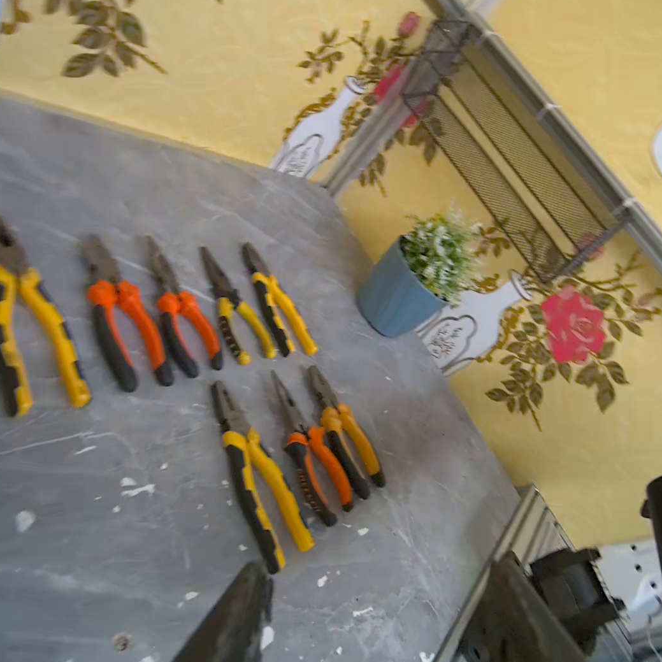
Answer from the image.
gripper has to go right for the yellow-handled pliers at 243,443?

no

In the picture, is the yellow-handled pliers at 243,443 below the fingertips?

no

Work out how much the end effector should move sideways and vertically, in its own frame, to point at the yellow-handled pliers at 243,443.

12.2 centimetres to the left, 17.5 centimetres down

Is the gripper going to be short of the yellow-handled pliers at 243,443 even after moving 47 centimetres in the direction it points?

no

